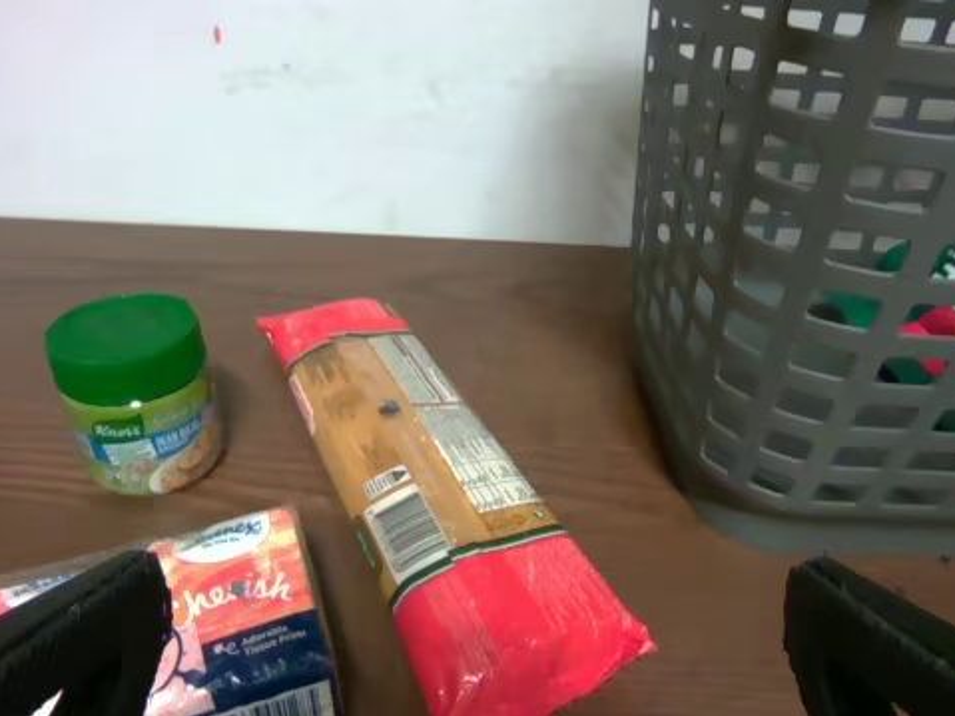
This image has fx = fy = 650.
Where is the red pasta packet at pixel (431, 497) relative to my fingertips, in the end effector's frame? Left: 2.0 centimetres; down: 11.1 centimetres; forward: 16.3 centimetres.
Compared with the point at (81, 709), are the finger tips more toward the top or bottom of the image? Top.
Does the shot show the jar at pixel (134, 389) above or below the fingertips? Above.
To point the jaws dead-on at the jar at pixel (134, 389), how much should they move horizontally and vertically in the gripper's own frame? Left: 15.2 centimetres; down: 6.5 centimetres.
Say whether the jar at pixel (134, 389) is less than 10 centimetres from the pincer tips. No.
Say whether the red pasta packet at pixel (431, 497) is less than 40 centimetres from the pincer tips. Yes.
